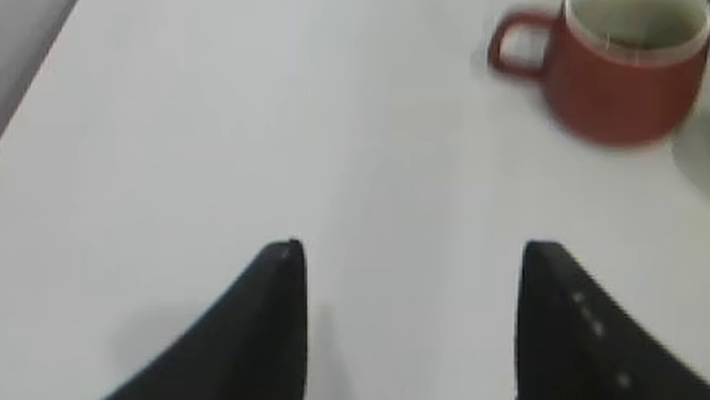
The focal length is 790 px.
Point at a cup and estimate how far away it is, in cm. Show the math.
Position in the image: (620, 73)
Endpoints: (564, 2), (692, 106)
Size in the image = sqrt((692 - 564)**2 + (106 - 2)**2) = 165 px
True size ~ 9.2 cm
Depth = focal length * true size / size in the image = 790 * 9.2 / 165 = 44.0 cm
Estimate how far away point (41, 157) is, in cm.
48.0
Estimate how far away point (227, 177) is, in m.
0.466
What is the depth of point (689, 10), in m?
0.445
